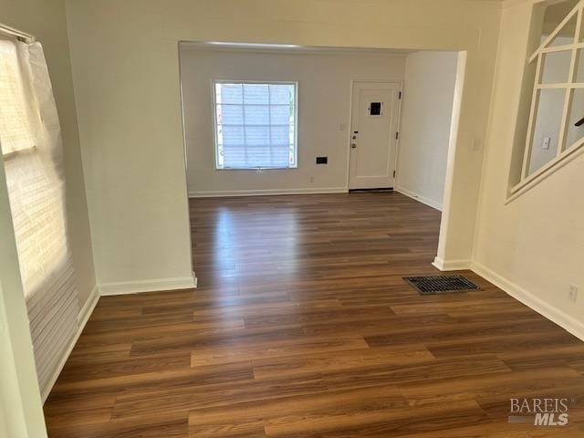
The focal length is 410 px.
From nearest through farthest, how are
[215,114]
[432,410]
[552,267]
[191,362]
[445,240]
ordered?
1. [432,410]
2. [191,362]
3. [552,267]
4. [445,240]
5. [215,114]

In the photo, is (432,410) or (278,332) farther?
(278,332)

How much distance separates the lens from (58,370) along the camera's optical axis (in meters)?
2.48

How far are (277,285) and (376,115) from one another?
17.2 feet

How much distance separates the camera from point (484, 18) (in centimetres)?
364

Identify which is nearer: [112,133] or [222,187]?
[112,133]

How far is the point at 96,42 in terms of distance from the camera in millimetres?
3107

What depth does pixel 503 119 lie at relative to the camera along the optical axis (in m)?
3.71

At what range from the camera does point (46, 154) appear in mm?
2307

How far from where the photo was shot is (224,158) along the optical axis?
25.0 feet

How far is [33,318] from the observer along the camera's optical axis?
2.02 metres

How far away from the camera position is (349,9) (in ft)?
11.2

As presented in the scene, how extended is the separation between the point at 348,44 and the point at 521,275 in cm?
248

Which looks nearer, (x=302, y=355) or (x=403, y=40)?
(x=302, y=355)

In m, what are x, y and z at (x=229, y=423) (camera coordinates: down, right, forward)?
(1.06, -0.32, 2.11)

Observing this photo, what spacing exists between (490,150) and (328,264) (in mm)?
1938

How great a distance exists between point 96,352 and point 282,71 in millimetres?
5978

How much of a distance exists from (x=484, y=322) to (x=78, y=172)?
3356 mm

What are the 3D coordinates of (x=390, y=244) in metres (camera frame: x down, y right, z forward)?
(0.31, 1.20, 4.98)

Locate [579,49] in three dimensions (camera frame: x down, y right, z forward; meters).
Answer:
(-1.22, 2.08, 2.95)

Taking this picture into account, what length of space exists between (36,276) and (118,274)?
151cm

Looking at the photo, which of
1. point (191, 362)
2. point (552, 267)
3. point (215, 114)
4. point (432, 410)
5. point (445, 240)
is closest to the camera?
point (432, 410)

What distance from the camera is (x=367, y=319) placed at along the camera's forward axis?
317 cm
